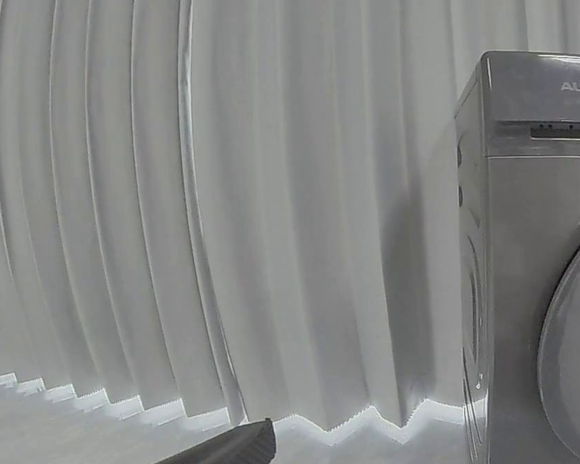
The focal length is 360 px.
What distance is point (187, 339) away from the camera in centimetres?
107.0

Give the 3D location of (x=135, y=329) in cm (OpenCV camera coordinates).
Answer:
(-49.7, 29.3, 115.3)

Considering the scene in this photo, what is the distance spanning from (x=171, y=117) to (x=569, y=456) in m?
1.129

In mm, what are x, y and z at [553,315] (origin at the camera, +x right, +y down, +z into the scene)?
(294, 99, 329)

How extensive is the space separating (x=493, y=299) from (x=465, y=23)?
0.661 m

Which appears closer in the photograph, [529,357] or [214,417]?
[529,357]

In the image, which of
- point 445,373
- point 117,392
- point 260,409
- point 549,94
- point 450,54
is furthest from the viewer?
point 117,392

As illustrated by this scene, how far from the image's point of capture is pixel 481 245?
1.315 ft

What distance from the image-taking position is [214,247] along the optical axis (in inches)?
37.58

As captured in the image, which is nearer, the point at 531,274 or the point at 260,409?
the point at 531,274

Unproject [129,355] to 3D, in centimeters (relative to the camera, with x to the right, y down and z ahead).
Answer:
(-53.5, 38.1, 116.6)

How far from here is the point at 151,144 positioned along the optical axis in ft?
3.243

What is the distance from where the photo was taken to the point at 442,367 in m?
0.869

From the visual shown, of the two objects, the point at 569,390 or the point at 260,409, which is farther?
the point at 260,409

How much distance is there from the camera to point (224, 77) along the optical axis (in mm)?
894

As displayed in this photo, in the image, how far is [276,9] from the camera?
30.92 inches

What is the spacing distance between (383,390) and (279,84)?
80.9cm

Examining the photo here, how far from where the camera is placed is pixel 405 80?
805mm

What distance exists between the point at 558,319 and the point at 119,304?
3.844 ft

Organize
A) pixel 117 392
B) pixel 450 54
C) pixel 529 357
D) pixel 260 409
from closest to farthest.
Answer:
pixel 529 357, pixel 450 54, pixel 260 409, pixel 117 392

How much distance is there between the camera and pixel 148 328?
114.5 centimetres

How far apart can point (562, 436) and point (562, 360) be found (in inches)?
5.10

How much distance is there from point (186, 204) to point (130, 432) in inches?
30.77
